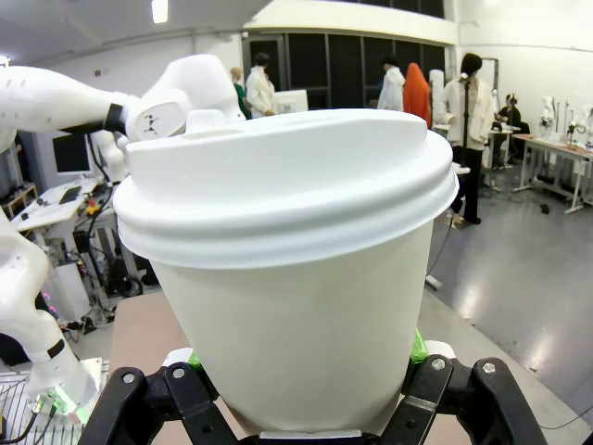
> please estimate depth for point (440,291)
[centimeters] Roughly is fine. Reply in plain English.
Measured from the camera, point (440,291) is 212 centimeters away.
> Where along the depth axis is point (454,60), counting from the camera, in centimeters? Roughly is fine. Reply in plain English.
The distance from the camera to point (454,60) is 603 centimeters.
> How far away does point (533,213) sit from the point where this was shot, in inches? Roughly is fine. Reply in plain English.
Measured from the camera, point (533,213) is 125 inches away.
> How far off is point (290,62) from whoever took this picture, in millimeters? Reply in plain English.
Point (290,62) lies at roughly 5674 millimeters from the camera.
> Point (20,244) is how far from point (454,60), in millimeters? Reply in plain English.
The Euclidean distance from point (454,60) to point (20,244) measures 7710 millimeters.
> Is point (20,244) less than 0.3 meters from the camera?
no
